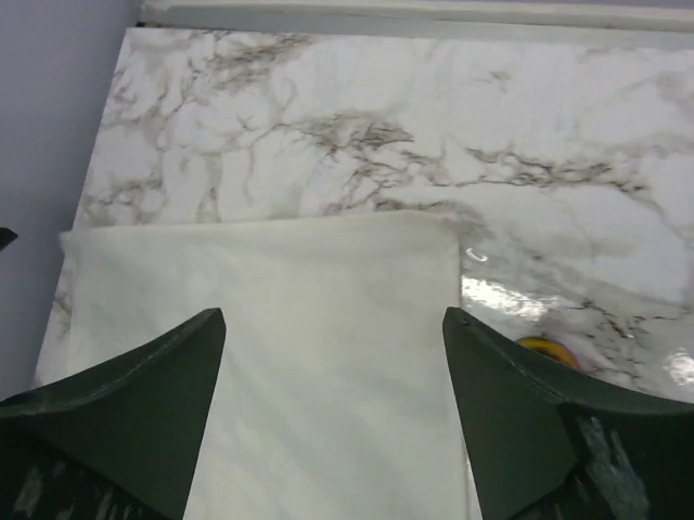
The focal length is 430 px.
- How far is pixel (x=378, y=121) from me, looking through this camera?
- approx. 31.3 centimeters
- So which is further, pixel (x=74, y=327) or pixel (x=372, y=333)?
- pixel (x=74, y=327)
- I'd like to know which is nearer the camera: pixel (x=424, y=221) or pixel (x=88, y=494).
- pixel (x=88, y=494)
- Say the depth of pixel (x=595, y=299).
- approx. 22.8 centimeters
- I want to know how far pixel (x=88, y=494) is from pixel (x=606, y=35).
- approx. 30.6 centimeters
- Quick one: depth of pixel (x=606, y=35)?
- approx. 24.0 centimeters
- So how far is pixel (x=378, y=121) from pixel (x=74, y=327)?
- approx. 45.4 centimeters
